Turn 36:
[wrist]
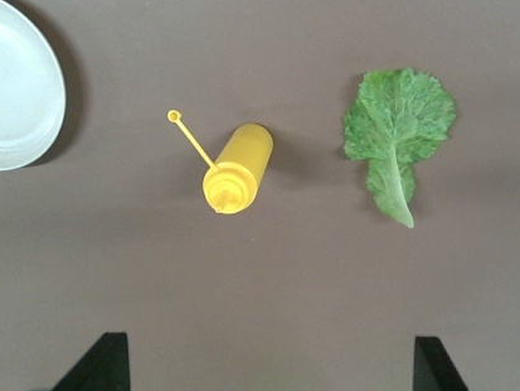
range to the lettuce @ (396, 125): 0.505 meters
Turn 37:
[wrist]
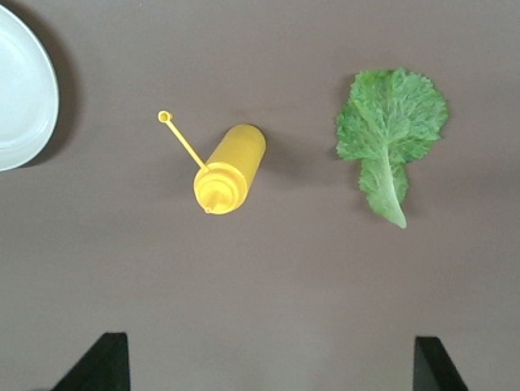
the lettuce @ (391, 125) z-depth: 0.505 meters
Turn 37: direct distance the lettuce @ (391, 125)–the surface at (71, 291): 0.467 meters
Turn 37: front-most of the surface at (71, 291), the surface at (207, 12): the surface at (207, 12)
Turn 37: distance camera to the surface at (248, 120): 0.549 meters
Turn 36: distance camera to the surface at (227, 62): 0.527 meters
